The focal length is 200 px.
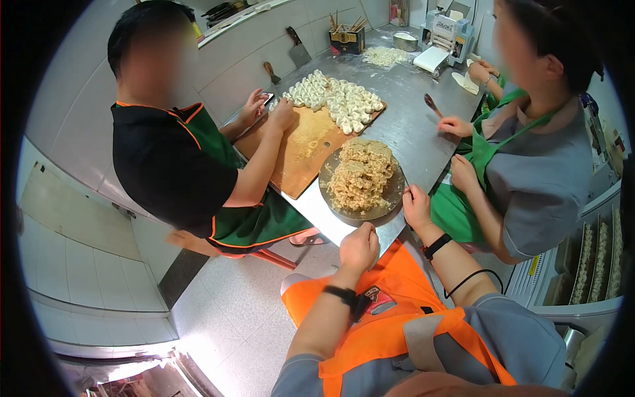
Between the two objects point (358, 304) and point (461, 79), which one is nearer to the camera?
point (358, 304)

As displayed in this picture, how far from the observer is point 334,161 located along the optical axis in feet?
1.819

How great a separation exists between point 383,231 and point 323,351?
32.9 cm

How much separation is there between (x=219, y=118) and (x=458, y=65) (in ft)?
3.922

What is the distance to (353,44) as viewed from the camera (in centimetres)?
75.6

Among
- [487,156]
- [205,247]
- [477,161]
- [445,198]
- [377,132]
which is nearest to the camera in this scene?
[487,156]

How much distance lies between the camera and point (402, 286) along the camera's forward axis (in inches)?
19.70

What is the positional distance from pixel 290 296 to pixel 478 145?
72.7cm

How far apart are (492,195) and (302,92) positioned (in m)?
0.712

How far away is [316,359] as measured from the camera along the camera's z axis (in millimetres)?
284

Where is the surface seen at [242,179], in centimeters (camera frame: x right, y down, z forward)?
(-19.1, -6.1, 43.7)

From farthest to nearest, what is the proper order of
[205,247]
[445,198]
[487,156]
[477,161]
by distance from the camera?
[205,247] > [445,198] > [477,161] > [487,156]

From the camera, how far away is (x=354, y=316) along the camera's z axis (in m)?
0.416

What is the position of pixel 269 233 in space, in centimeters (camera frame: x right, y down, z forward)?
(-17.7, 8.9, 62.1)

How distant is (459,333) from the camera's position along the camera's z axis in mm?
189

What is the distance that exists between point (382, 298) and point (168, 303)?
1.573m

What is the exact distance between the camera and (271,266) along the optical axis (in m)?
1.145

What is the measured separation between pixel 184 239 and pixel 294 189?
733 millimetres

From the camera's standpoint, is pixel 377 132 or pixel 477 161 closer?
pixel 477 161

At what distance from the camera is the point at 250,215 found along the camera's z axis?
1.933 feet

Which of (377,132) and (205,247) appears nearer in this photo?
(377,132)

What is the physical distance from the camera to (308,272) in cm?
112.0

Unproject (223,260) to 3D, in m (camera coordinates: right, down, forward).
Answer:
(-0.683, 0.364, 1.204)
